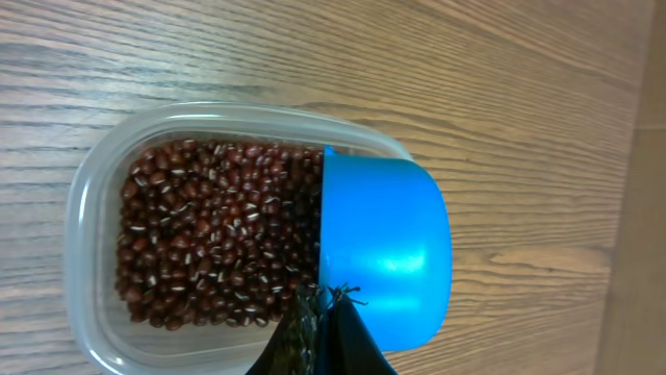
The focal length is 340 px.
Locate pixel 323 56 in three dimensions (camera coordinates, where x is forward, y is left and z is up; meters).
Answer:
(0.228, 0.005, 0.087)

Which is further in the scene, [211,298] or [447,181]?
[447,181]

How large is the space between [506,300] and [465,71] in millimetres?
238

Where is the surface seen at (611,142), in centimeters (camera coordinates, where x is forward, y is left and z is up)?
(41.5, -34.9, 5.4)

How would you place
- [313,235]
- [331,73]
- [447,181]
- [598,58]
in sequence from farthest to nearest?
[598,58]
[447,181]
[331,73]
[313,235]

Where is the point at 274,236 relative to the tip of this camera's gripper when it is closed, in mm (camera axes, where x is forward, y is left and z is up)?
(80, 29, 8)

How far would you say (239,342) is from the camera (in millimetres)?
209

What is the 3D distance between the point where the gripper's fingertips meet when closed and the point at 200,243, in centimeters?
9.1

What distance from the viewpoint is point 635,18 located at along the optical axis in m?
0.406

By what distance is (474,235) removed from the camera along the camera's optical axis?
12.51 inches

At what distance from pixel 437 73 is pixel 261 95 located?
14.9 centimetres

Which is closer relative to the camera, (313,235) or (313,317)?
(313,317)

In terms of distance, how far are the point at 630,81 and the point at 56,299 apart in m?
0.603

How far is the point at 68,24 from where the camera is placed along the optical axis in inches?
6.50

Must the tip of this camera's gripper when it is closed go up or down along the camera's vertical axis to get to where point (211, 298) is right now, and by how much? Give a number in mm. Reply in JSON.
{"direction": "down", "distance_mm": 19}

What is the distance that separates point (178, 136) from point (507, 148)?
29.4 cm

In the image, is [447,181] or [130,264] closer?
[130,264]

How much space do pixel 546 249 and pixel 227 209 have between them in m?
0.366

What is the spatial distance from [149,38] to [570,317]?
1.719 feet

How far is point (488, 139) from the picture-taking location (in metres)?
0.312

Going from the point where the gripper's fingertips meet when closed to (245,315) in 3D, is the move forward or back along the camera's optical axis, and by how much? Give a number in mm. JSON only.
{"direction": "forward", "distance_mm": 70}

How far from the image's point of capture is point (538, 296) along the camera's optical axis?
1.247 feet

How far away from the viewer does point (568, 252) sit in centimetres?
39.9

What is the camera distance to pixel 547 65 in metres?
0.340

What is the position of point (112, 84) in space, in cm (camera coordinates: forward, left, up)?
(17.6, 11.4, 5.3)

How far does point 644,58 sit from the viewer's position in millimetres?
429

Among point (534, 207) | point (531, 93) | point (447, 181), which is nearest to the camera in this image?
point (447, 181)
